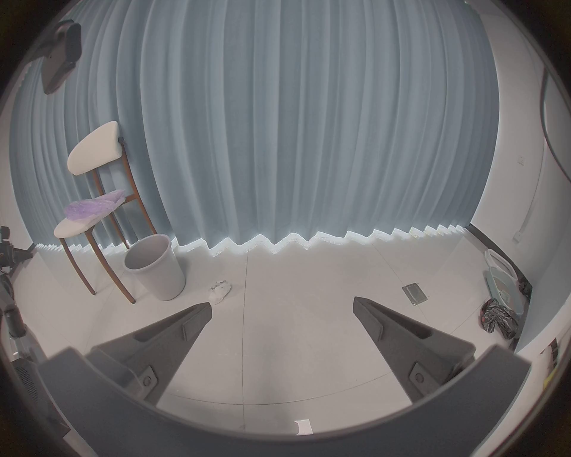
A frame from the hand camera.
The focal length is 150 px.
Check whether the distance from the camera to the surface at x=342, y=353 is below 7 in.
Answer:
No.
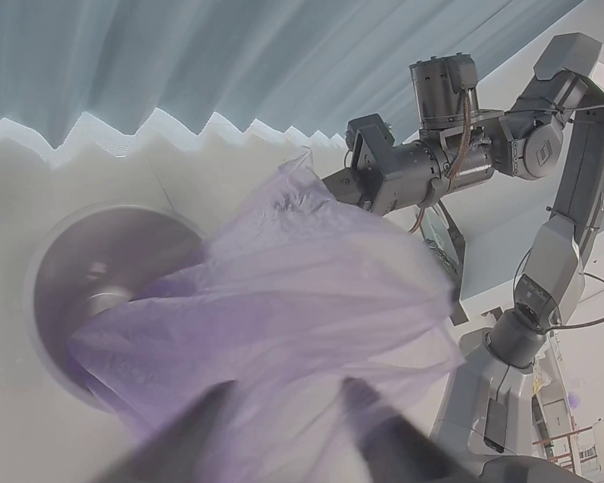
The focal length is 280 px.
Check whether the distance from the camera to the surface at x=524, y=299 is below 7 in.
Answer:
No.
